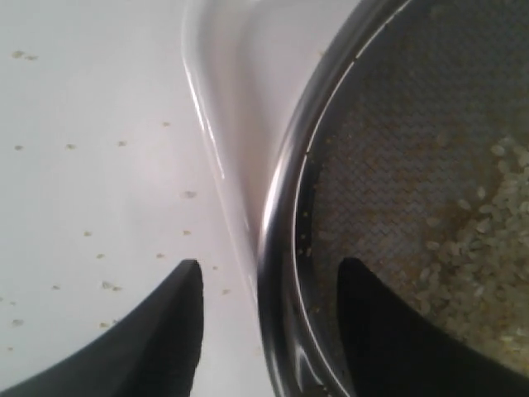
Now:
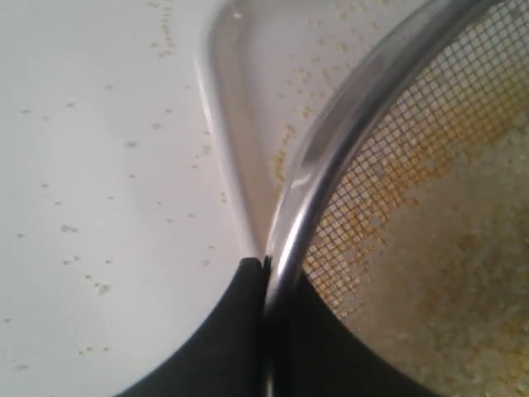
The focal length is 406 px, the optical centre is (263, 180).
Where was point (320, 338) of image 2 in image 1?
on the gripper
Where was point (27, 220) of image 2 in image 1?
[67, 267]
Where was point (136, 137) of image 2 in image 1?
[197, 182]
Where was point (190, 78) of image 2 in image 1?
[268, 116]
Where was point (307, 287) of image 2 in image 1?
on the gripper
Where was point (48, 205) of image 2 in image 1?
[90, 252]
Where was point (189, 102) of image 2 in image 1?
[264, 145]
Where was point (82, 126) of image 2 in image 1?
[136, 164]
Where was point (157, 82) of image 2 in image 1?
[227, 118]
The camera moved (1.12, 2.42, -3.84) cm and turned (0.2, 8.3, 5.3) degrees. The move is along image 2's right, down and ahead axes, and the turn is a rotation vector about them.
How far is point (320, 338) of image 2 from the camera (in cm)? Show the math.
In image 1: it moves with the camera, so can't triangulate
Depth by eye ≈ 7.6 cm
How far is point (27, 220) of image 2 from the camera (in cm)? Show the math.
In image 1: (67, 267)
Lens distortion: small
Corrected for the turn = (67, 267) rotated by (-0.2, -8.3, -5.3) degrees = (-2, 298)
Disparity in y = 298 − 220 = 78 px
Pixels from centre = 298 − 180 = 118 px
Depth = (focal length × move down − pixels from centre × move ahead) ÷ disparity = (406 × 2.42 − 118 × (-3.84)) ÷ 78 = (982.52 − (-453.12)) ÷ 78 = 1435.64 ÷ 78 = 18.4 cm
